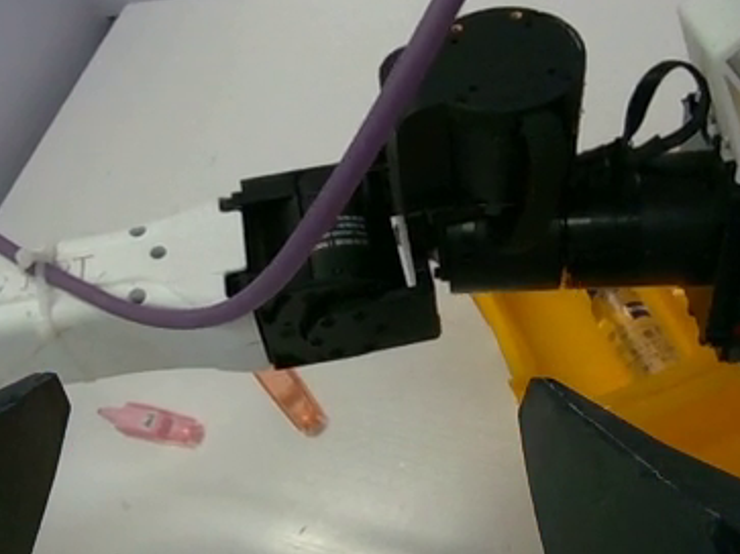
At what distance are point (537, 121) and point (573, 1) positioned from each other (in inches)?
20.57

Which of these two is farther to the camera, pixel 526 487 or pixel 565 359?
pixel 565 359

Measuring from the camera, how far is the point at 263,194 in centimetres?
33.5

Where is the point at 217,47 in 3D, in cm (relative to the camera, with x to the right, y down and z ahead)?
(-17.7, -26.4, 91.8)

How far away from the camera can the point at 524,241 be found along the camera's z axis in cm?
31.5

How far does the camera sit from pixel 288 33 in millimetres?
875

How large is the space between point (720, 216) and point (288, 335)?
17.2cm

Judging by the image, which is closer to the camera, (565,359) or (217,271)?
(217,271)

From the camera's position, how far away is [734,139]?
29.4 centimetres

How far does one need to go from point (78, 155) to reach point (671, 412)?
73.0cm

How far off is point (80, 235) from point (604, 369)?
1.840ft

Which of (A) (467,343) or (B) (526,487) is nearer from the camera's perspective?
(B) (526,487)

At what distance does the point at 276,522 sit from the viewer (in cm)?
56.9

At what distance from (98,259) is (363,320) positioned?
11.2cm

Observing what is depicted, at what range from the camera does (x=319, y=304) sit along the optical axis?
0.314 metres

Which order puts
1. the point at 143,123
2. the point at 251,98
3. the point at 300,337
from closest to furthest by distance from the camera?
1. the point at 300,337
2. the point at 251,98
3. the point at 143,123

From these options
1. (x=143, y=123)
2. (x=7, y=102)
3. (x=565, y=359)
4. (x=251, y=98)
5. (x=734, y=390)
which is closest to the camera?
(x=734, y=390)

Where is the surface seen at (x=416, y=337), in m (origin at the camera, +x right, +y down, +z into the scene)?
(0.019, 0.025, 0.334)

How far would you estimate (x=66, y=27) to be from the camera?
41.55 inches

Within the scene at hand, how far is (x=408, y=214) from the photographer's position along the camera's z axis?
0.305m

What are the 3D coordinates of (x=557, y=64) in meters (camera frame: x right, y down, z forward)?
(0.061, -0.070, 0.268)

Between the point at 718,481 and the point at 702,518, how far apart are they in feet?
0.047

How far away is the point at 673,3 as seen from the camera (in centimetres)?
68.3
